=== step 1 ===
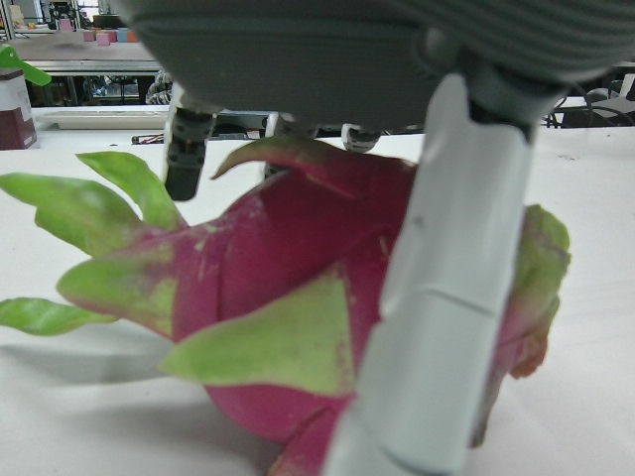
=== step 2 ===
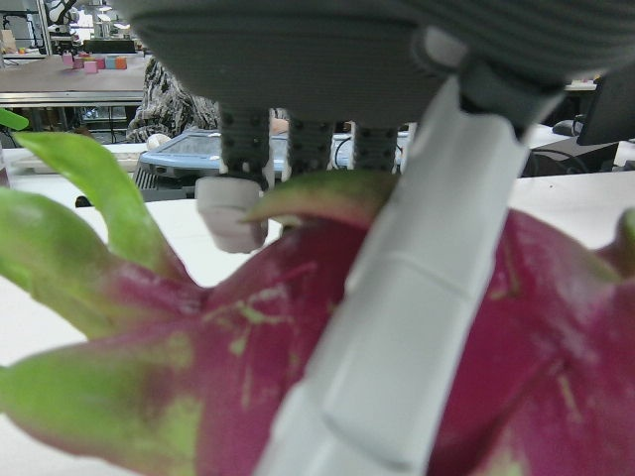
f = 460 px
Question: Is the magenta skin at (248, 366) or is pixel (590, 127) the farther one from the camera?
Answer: pixel (590, 127)

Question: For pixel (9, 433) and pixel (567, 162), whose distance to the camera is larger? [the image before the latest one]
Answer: pixel (567, 162)

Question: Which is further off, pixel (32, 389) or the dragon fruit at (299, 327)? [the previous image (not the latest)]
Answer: pixel (32, 389)

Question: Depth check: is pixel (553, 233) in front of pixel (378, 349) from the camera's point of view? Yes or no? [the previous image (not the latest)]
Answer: no

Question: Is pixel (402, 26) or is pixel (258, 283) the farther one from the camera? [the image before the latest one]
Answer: pixel (258, 283)

